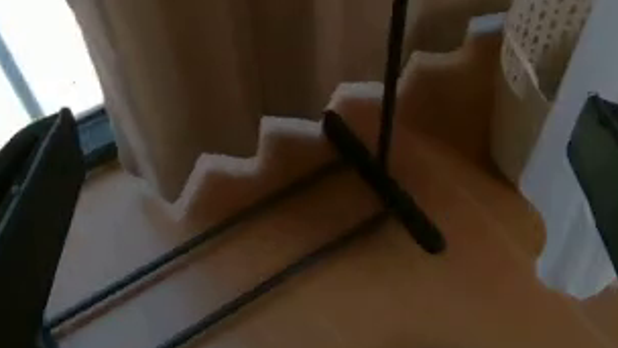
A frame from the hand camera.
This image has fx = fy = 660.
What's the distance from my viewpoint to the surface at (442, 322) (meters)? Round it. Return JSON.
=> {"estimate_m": 1.4}
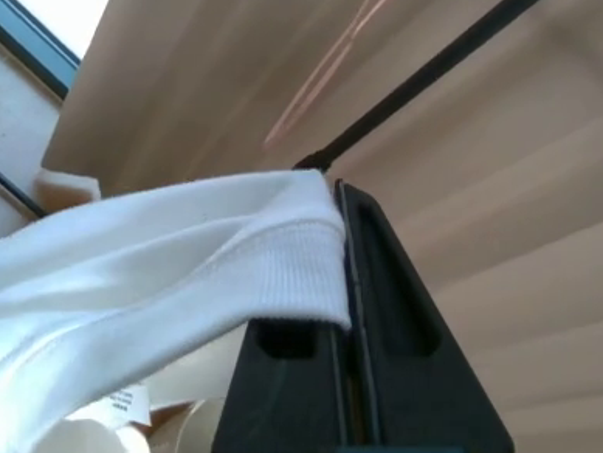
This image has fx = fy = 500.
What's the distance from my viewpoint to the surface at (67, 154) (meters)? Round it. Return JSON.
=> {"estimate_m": 1.3}
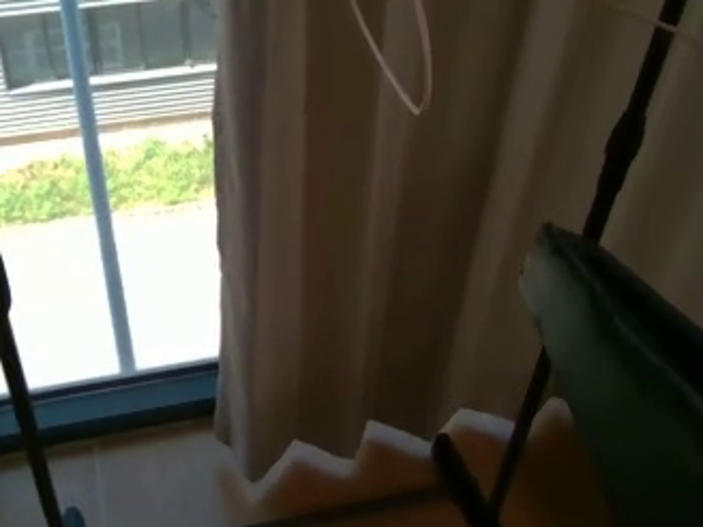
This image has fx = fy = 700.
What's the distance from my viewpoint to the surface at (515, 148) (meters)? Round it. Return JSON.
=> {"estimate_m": 1.1}
